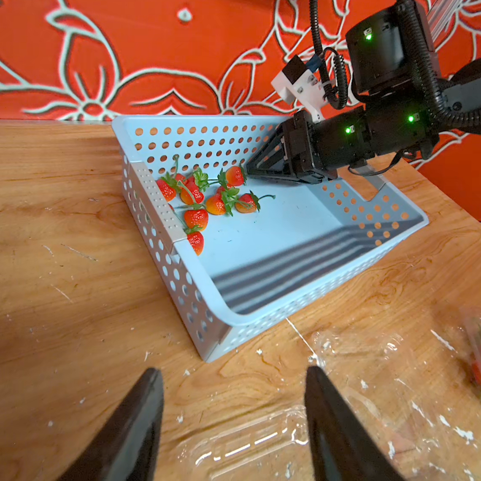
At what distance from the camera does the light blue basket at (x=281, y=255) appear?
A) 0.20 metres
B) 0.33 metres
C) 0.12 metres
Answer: B
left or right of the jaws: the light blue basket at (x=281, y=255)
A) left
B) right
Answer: B
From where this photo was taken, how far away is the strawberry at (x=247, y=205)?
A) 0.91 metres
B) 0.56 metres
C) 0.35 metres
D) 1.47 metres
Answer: C
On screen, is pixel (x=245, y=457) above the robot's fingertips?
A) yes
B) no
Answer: B
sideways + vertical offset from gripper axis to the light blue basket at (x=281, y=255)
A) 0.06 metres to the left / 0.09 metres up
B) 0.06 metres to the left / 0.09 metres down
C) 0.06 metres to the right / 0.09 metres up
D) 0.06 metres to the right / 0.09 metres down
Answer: D
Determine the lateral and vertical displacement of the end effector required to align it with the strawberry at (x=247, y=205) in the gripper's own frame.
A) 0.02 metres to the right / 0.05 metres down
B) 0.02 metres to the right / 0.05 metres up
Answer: A
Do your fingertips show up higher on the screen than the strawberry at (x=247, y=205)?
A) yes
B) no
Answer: B
